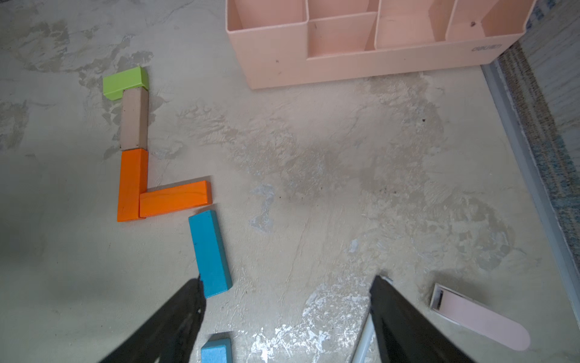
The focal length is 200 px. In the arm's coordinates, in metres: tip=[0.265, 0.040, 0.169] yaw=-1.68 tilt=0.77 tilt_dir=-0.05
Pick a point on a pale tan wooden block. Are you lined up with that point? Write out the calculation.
Pale tan wooden block: pixel (136, 96)
Going straight down, the gripper lands at: (295, 268)
Gap right in the image ≈ -0.232 m
Gap up in the image ≈ 0.217 m
Image right, in the arm's axes = (cos(yaw), sin(yaw)) = (cos(-1.68), sin(-1.68)) = (-0.109, -0.994)
Image up, in the arm's axes = (-sin(yaw), cos(yaw)) = (0.994, -0.109)
Move = gap right × image right + gap up × image up = -0.232 × (-0.109, -0.994) + 0.217 × (0.994, -0.109) = (0.241, 0.207) m
Target = tip + move = (0.265, 0.040) + (0.241, 0.207) = (0.506, 0.247) m
Length of the move = √(0.241² + 0.207²) = 0.318 m
Lined up (within 0.02 m)? 0.318 ≥ 0.02, so no
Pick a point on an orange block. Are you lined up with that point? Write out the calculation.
Orange block: pixel (133, 158)
Going straight down, the gripper lands at: (295, 268)
Gap right in the image ≈ -0.219 m
Gap up in the image ≈ 0.128 m
Image right, in the arm's axes = (cos(yaw), sin(yaw)) = (cos(-1.68), sin(-1.68)) = (-0.109, -0.994)
Image up, in the arm's axes = (-sin(yaw), cos(yaw)) = (0.994, -0.109)
Move = gap right × image right + gap up × image up = -0.219 × (-0.109, -0.994) + 0.128 × (0.994, -0.109) = (0.151, 0.204) m
Target = tip + move = (0.265, 0.040) + (0.151, 0.204) = (0.416, 0.244) m
Length of the move = √(0.151² + 0.204²) = 0.254 m
Lined up (within 0.02 m)? 0.254 ≥ 0.02, so no
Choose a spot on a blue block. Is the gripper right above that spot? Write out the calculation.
Blue block: pixel (206, 236)
Going straight down, the gripper lands at: (295, 268)
Gap right in the image ≈ -0.106 m
Gap up in the image ≈ 0.033 m
Image right, in the arm's axes = (cos(yaw), sin(yaw)) = (cos(-1.68), sin(-1.68)) = (-0.109, -0.994)
Image up, in the arm's axes = (-sin(yaw), cos(yaw)) = (0.994, -0.109)
Move = gap right × image right + gap up × image up = -0.106 × (-0.109, -0.994) + 0.033 × (0.994, -0.109) = (0.044, 0.102) m
Target = tip + move = (0.265, 0.040) + (0.044, 0.102) = (0.309, 0.142) m
Length of the move = √(0.044² + 0.102²) = 0.111 m
Lined up (within 0.02 m)? 0.111 ≥ 0.02, so no
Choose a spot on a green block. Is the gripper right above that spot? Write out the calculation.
Green block: pixel (131, 78)
Going straight down, the gripper lands at: (295, 268)
Gap right in the image ≈ -0.243 m
Gap up in the image ≈ 0.244 m
Image right, in the arm's axes = (cos(yaw), sin(yaw)) = (cos(-1.68), sin(-1.68)) = (-0.109, -0.994)
Image up, in the arm's axes = (-sin(yaw), cos(yaw)) = (0.994, -0.109)
Move = gap right × image right + gap up × image up = -0.243 × (-0.109, -0.994) + 0.244 × (0.994, -0.109) = (0.269, 0.215) m
Target = tip + move = (0.265, 0.040) + (0.269, 0.215) = (0.534, 0.255) m
Length of the move = √(0.269² + 0.215²) = 0.344 m
Lined up (within 0.02 m)? 0.344 ≥ 0.02, so no
